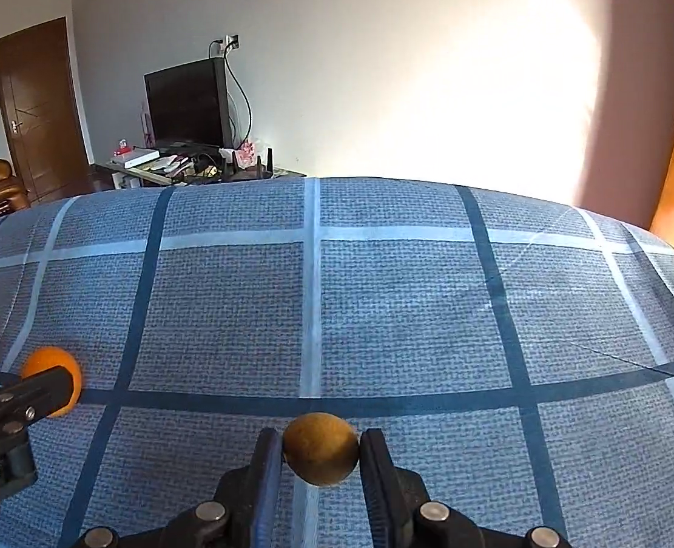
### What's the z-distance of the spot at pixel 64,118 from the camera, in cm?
301.2cm.

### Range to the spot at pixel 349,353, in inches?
7.1in.

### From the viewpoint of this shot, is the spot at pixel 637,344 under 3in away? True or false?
False.

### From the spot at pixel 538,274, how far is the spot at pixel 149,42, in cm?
263.1cm.

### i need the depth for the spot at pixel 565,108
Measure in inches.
31.0in.

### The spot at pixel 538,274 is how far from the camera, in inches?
8.0in.

